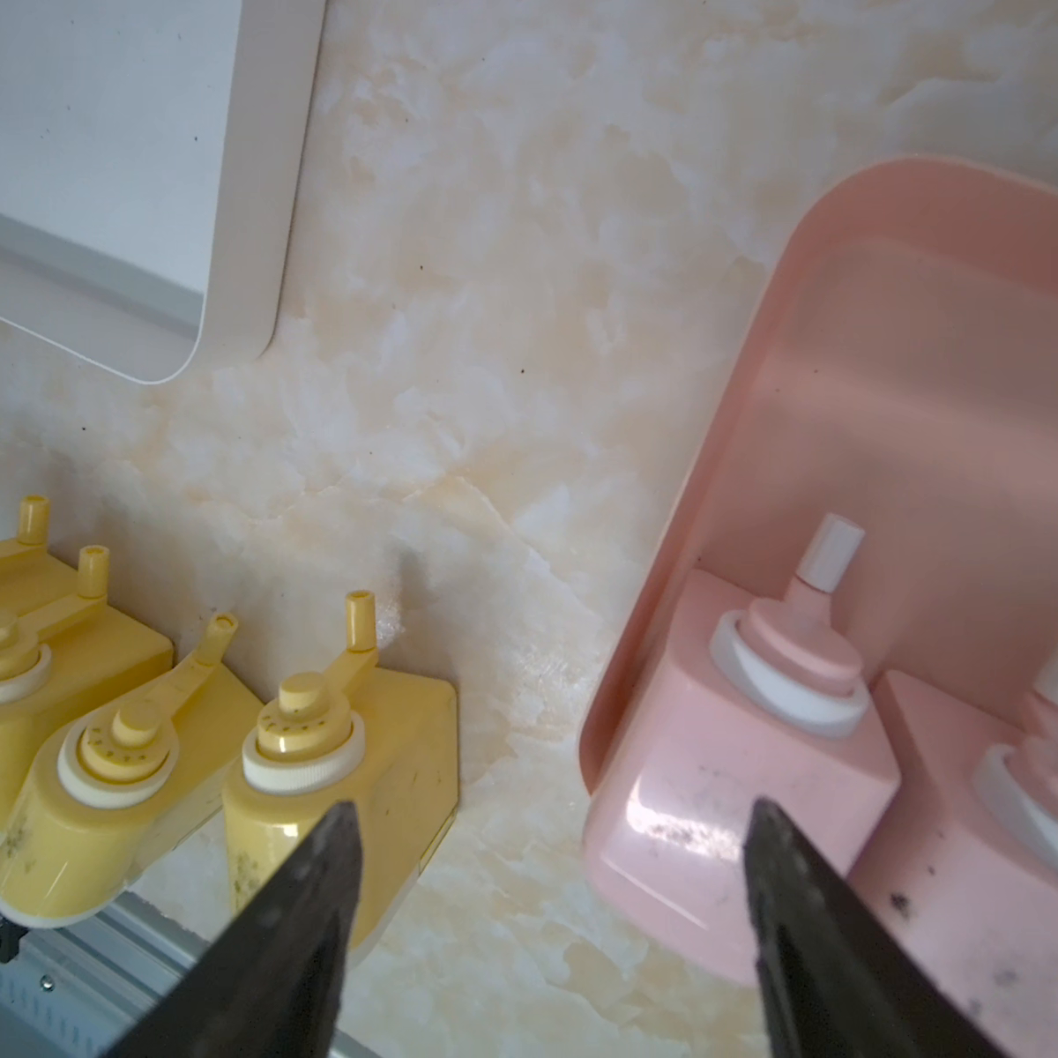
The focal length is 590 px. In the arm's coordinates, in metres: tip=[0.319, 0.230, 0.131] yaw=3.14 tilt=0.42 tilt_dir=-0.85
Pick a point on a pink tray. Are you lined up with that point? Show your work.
Pink tray: at (1054, 413)
Spot straight below the gripper: (636, 650)
Gap right in the image ≈ 0.109 m
Gap up in the image ≈ 0.064 m
Image right, in the arm's axes = (cos(yaw), sin(yaw)) = (cos(3.14), sin(3.14)) = (-1.000, 0.002)
Image up, in the arm's axes = (-sin(yaw), cos(yaw)) = (-0.002, -1.000)
Move = gap right · image right + gap up · image up = 0.109 · (-1.000, 0.002) + 0.064 · (-0.002, -1.000) = (-0.109, -0.064) m
New position = tip + move = (0.319, 0.230) + (-0.109, -0.064) = (0.210, 0.166) m
Distance to move = √((-0.109)² + (-0.064)²) = 0.126 m
Lined up (within 0.02 m)? 0.126 ≥ 0.02, so no
